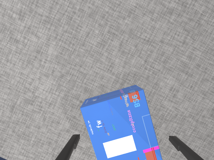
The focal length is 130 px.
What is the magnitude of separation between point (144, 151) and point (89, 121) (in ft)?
0.303

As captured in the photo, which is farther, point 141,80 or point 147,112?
point 141,80

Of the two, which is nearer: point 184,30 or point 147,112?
point 147,112

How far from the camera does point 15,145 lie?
242 mm

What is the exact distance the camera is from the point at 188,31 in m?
0.222

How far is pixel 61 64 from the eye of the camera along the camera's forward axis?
0.226 metres

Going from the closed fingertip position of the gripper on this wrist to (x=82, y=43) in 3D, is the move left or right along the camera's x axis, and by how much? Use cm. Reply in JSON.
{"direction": "left", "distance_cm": 6.2}

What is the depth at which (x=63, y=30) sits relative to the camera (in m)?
0.220

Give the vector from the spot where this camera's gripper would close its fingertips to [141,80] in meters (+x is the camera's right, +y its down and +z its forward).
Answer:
(0.042, -0.065, 0.079)

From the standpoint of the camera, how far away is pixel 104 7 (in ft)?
0.712

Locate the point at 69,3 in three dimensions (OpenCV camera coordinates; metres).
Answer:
(-0.062, -0.126, 0.216)

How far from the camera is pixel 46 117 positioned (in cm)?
23.6

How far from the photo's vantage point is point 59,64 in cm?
22.6

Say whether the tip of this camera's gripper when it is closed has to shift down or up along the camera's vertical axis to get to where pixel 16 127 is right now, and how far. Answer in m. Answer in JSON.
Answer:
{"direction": "down", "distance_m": 0.021}

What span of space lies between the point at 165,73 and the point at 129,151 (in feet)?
0.461

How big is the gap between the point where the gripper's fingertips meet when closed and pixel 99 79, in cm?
10.8

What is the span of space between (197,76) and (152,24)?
0.395 feet

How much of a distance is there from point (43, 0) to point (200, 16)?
26.3cm

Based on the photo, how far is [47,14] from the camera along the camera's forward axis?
217 millimetres

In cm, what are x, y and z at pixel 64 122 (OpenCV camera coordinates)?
(-7.7, 7.7, 23.7)

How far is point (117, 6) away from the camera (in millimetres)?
217

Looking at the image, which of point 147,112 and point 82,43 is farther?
point 82,43

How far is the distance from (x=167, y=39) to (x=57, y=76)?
19.9cm

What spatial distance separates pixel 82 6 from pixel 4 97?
0.687 feet

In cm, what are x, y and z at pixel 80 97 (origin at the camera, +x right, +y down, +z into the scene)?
(-4.7, 3.1, 23.3)
